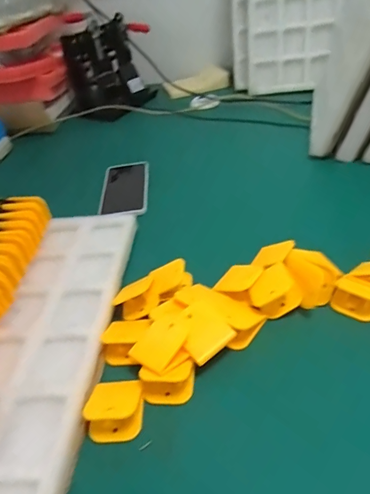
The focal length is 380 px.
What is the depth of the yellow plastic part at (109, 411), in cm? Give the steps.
Endpoints: (113, 382), (113, 442)
Actual size ≈ 5.6 cm
Apparent size = 442 − 382 = 60 px
Depth = focal length × actual size ÷ apparent size = 380 × 5.6 ÷ 60 = 35.5 cm
